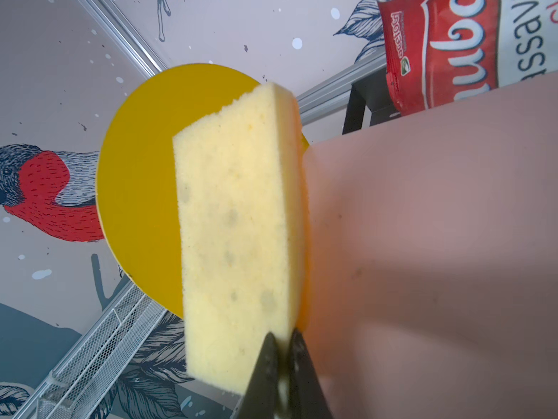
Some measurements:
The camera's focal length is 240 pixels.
In terms of depth, which comes first from the camera: point x=161, y=230 or point x=18, y=43?
Point x=161, y=230
what is distance of point x=247, y=265 to the camera
Give it in inches. Roughly is fine.
Around 4 inches
point x=171, y=30 further from lens than point x=370, y=367
Yes
